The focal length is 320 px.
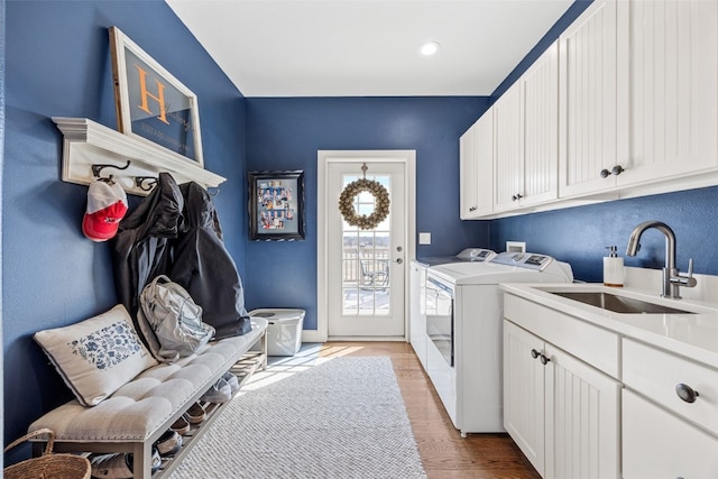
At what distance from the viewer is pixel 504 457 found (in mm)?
1690

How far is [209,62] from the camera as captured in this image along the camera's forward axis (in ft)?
8.71

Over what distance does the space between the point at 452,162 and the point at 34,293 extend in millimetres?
3329

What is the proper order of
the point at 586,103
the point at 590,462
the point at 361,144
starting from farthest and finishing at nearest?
1. the point at 361,144
2. the point at 586,103
3. the point at 590,462

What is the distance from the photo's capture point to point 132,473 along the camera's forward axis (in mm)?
1194

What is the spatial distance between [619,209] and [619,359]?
1.05 metres

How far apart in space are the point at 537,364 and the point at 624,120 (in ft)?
3.55

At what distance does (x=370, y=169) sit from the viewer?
11.5ft

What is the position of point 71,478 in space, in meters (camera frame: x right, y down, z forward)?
(-0.93, 0.78, 1.04)

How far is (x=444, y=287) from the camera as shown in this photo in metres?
2.08

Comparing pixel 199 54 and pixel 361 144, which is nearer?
pixel 199 54

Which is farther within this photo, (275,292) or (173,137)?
(275,292)

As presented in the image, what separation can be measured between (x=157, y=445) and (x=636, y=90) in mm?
2419

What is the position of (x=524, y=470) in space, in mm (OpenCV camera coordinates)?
(825, 1152, 1593)

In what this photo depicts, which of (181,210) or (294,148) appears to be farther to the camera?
(294,148)

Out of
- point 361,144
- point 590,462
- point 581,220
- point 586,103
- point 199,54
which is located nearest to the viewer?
point 590,462

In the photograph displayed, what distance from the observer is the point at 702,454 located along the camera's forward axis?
2.56 feet

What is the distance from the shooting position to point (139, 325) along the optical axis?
1.60 metres

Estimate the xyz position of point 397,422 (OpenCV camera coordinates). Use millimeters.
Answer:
(241, 1136, 1986)

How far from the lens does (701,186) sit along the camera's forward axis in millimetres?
1261

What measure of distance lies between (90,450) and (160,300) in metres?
0.68

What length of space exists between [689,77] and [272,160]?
3175 mm

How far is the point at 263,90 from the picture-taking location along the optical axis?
329 centimetres
